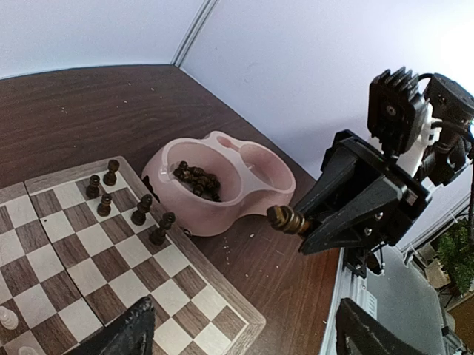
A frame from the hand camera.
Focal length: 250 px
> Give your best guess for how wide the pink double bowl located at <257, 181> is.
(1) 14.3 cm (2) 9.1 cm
(1) 14.3 cm
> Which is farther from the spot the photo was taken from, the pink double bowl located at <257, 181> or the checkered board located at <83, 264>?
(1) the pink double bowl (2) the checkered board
(1) the pink double bowl
